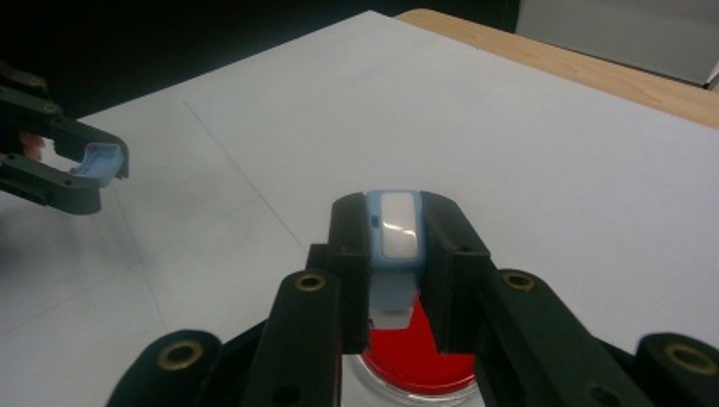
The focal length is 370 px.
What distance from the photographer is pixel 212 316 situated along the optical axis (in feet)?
0.700

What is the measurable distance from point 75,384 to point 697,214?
371 millimetres

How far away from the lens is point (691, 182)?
9.59 inches

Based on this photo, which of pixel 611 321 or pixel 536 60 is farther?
pixel 536 60

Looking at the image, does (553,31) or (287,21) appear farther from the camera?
(553,31)

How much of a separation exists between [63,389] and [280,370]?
218 mm

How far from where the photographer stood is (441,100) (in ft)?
1.134

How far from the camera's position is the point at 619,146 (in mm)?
275

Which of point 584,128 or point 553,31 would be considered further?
point 553,31

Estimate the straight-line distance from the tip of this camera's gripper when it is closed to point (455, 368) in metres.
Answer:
0.094

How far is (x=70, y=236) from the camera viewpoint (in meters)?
0.272

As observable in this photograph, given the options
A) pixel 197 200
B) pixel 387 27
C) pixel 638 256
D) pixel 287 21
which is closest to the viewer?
pixel 638 256

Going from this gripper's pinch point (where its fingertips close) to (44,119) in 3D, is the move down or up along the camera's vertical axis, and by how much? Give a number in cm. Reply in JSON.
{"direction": "up", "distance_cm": 5.1}

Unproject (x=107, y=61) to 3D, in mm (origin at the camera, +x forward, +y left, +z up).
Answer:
(429, 295, 165)

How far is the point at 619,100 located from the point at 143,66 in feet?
1.702

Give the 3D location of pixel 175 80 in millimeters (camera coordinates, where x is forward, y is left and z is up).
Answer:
(474, 237, 158)

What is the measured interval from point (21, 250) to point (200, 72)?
307mm

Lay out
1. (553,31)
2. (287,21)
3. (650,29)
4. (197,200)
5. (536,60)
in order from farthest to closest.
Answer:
(553,31), (650,29), (287,21), (536,60), (197,200)

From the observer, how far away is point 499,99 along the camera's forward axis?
0.336m

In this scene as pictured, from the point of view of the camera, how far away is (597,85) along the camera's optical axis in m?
0.367

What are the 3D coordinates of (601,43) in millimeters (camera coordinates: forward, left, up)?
(1384, -918, 605)

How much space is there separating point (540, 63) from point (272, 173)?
32.1cm

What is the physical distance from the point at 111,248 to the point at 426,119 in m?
0.267

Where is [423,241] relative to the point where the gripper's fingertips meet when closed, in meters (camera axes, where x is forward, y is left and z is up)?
(-0.025, -0.006, -0.003)

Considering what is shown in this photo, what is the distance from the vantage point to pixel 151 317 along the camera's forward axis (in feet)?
0.712

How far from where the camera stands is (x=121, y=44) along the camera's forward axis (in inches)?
17.13

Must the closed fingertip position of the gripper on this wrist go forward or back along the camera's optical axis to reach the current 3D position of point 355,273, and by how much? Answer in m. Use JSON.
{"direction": "back", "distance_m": 0.039}
